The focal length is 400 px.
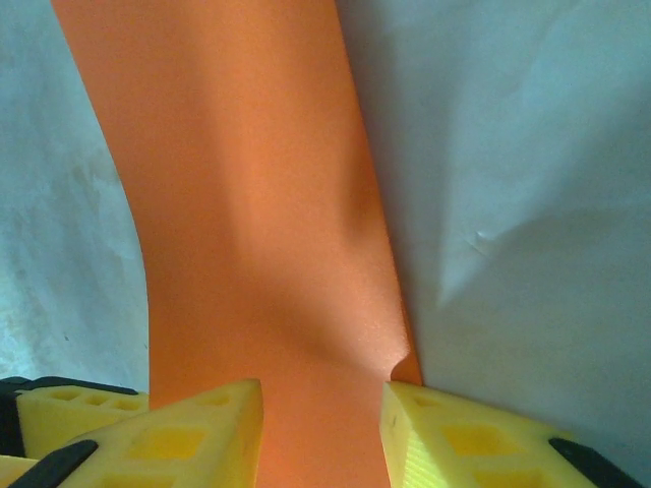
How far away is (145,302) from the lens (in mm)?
153

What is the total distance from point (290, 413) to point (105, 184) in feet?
0.348

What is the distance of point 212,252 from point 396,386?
6.5cm

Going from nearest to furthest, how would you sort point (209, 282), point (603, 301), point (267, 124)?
point (603, 301), point (267, 124), point (209, 282)

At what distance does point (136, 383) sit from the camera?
18.0 cm

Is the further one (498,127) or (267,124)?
(267,124)

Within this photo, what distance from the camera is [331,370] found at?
101 millimetres

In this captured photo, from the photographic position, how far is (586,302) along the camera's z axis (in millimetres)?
63

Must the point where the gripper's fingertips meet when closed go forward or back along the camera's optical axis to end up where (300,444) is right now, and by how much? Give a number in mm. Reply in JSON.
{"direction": "forward", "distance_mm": 22}

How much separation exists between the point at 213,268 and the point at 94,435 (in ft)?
0.195

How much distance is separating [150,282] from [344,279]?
0.087 metres

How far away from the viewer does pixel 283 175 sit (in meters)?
0.093

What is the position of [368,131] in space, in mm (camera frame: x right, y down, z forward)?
(8, -23, 77)

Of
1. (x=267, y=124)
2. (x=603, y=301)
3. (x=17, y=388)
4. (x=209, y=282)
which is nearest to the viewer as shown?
(x=603, y=301)

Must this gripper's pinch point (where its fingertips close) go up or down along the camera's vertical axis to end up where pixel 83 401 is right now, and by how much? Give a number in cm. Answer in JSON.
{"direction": "down", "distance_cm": 1.9}

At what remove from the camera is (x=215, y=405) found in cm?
7.7

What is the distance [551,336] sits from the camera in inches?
2.64

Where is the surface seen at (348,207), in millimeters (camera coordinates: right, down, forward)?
(5, -9, 85)

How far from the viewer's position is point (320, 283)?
0.312ft

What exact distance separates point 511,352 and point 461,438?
18 mm

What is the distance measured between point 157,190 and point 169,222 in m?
0.011

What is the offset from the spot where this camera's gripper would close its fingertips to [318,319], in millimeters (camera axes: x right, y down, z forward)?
(-2, -18, 5)

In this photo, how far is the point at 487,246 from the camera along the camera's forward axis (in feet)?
0.228

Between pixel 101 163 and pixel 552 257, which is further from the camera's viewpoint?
pixel 101 163

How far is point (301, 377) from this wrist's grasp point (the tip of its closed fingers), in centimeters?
1.6

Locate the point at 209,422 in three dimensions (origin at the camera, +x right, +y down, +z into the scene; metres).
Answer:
(-0.020, 0.031, 0.070)

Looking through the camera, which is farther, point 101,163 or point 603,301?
point 101,163
